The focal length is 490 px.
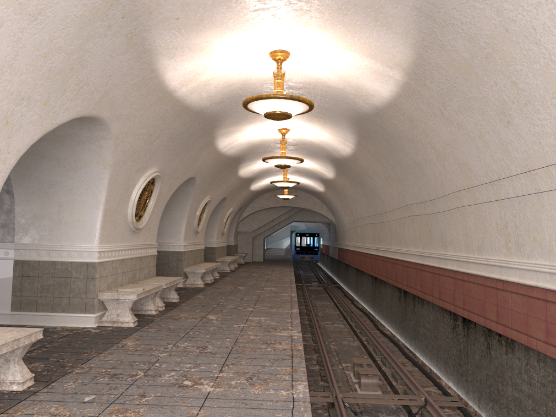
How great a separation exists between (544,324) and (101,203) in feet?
19.9

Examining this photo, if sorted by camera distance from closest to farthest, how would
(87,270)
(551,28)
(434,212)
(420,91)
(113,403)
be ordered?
(551,28)
(113,403)
(420,91)
(87,270)
(434,212)

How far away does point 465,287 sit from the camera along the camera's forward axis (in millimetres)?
7351

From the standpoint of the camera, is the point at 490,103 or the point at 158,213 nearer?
the point at 490,103

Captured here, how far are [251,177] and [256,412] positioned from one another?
48.4 ft

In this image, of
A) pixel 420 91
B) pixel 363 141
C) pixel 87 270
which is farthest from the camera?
pixel 363 141

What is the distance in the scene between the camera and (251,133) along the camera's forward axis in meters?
11.7

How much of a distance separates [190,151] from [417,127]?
4.87m

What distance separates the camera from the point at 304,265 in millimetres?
45058

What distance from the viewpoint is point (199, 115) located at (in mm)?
8703

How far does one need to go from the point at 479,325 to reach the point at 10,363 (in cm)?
595

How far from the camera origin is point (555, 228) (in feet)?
15.8

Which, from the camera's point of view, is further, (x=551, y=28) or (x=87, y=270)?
(x=87, y=270)

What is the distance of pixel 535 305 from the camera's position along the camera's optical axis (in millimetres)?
5264

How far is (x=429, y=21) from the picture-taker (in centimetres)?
483

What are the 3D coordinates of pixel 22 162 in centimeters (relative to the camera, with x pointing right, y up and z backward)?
(-376, 68, -716)

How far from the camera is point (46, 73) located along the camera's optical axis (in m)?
4.63

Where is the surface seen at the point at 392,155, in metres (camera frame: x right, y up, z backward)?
(2.22, 1.02, -9.49)

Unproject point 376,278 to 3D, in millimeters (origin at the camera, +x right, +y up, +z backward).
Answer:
(3102, -2180, -15287)

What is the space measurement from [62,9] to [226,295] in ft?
28.0

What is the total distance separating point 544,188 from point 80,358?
208 inches

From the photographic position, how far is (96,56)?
16.6 feet

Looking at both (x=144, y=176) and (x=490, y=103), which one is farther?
(x=144, y=176)
